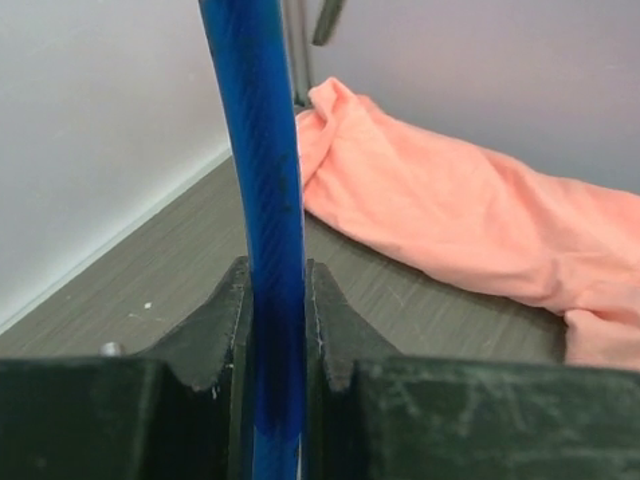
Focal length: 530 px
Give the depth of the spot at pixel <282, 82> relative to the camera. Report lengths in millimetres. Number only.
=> 84
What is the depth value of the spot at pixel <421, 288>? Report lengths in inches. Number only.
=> 21.4
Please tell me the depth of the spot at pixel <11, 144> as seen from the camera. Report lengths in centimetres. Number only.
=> 49.9
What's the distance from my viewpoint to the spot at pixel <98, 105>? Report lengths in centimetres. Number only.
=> 56.4
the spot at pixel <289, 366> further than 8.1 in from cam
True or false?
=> False
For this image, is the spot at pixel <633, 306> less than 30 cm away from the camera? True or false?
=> False
